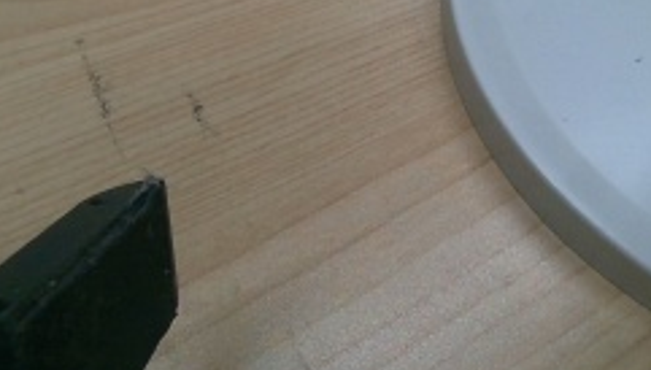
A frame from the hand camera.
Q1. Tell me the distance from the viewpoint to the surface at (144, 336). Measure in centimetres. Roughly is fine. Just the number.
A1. 9

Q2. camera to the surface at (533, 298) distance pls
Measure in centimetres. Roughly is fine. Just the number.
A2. 13

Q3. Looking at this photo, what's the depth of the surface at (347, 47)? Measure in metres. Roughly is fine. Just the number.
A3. 0.16

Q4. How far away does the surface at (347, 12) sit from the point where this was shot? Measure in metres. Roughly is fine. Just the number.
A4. 0.17

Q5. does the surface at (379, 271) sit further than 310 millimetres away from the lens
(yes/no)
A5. no

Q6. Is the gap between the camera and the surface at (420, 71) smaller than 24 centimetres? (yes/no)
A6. yes

